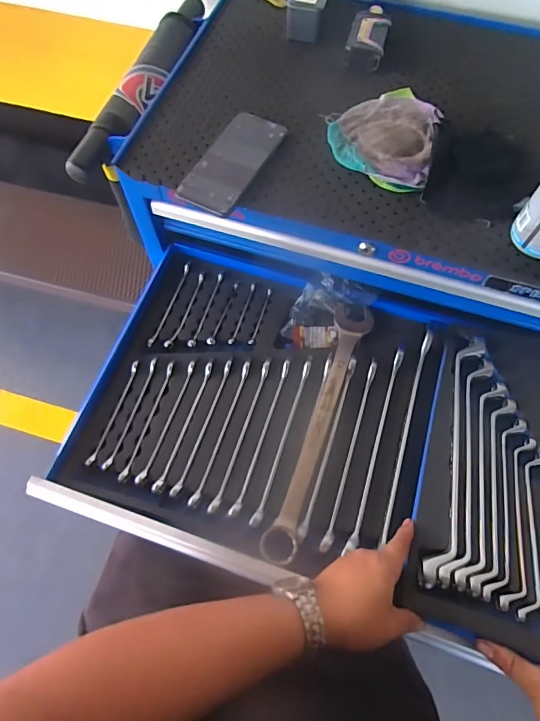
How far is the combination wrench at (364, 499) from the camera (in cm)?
56.0
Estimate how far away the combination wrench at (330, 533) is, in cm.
55.7
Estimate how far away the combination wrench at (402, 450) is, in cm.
56.4
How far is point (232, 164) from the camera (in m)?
0.54
